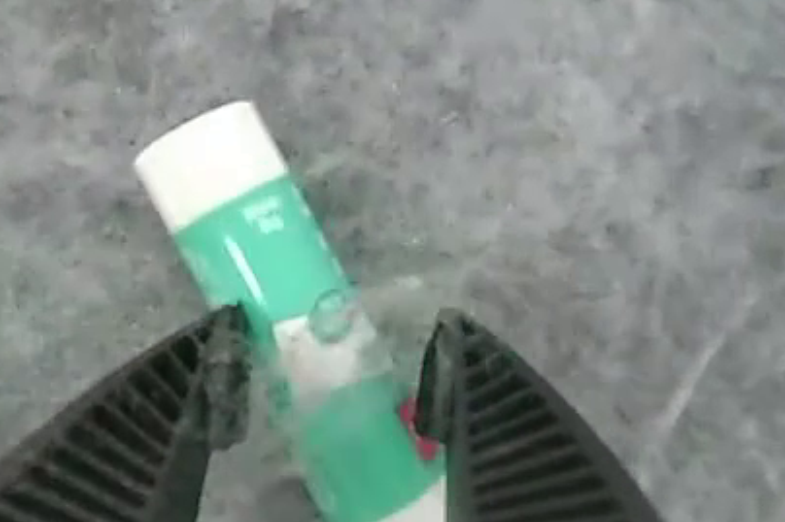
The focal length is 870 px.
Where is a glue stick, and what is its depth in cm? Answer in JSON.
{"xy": [214, 175], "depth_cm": 12.7}
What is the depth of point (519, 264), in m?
0.143
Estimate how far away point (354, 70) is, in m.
0.146
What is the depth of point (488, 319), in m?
0.142
